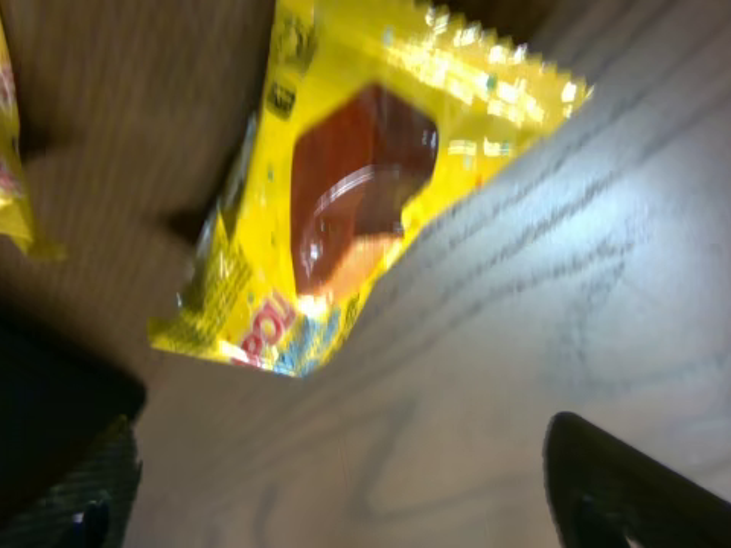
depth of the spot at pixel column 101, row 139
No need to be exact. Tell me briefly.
The camera is separated from the spot at pixel column 101, row 139 by 0.13 meters.
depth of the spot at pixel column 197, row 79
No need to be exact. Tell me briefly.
The camera is separated from the spot at pixel column 197, row 79 by 0.11 meters.
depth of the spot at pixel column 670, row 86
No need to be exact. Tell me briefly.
The camera is separated from the spot at pixel column 670, row 86 by 0.10 meters.
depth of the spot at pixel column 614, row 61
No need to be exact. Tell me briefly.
The camera is separated from the spot at pixel column 614, row 61 by 0.10 meters.
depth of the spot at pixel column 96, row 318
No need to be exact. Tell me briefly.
The camera is separated from the spot at pixel column 96, row 318 by 0.18 meters.
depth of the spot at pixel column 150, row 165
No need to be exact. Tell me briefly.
The camera is separated from the spot at pixel column 150, row 165 by 0.13 meters.
